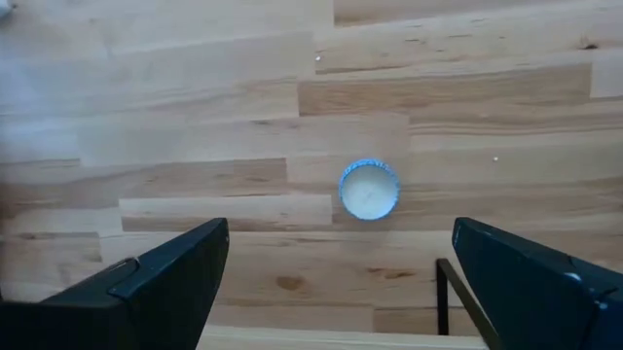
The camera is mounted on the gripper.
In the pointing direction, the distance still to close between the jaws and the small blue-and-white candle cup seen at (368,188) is 8.0 in.
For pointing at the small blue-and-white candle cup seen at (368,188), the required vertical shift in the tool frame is down.
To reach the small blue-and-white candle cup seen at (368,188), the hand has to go right.
